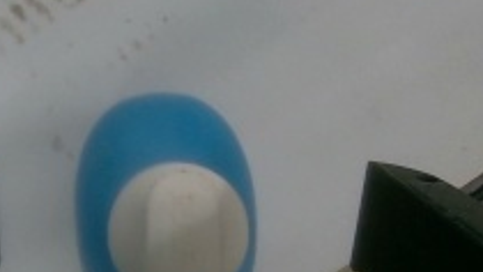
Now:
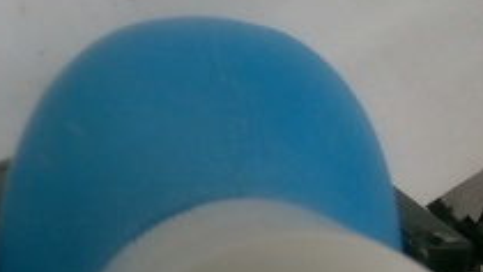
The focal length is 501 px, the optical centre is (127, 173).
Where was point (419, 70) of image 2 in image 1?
[387, 104]
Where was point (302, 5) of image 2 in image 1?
[274, 54]
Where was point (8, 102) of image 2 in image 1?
[24, 151]
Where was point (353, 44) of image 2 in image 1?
[322, 85]
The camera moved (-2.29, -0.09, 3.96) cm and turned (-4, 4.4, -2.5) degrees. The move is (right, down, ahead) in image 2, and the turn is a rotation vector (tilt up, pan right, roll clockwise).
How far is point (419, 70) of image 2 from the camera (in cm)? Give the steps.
Match in image 1: (387, 104)
Lens distortion: small
With the camera's turn undone = (387, 104) rotated by (4, -4.4, 2.5) degrees = (346, 81)
Parallax in x = 346 − 419 = -73 px
Pixels from centre = 346 − 127 = 219 px
Depth = (focal length × move right − pixels from centre × move ahead) ÷ parallax = (501 × (-2.29) − 219 × 3.96) ÷ (-73) = (-1147.29 − 867.24) ÷ (-73) = -2014.53 ÷ (-73) = 27.6 cm
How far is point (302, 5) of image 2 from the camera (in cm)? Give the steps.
Match in image 1: (274, 54)
Lens distortion: small
With the camera's turn undone = (274, 54) rotated by (4, -4.4, 2.5) degrees = (241, 25)
Parallax in x = 241 − 302 = -61 px
Pixels from centre = 241 − 127 = 114 px
Depth = (focal length × move right − pixels from centre × move ahead) ÷ parallax = (501 × (-2.29) − 114 × 3.96) ÷ (-61) = (-1147.29 − 451.44) ÷ (-61) = -1598.73 ÷ (-61) = 26.2 cm
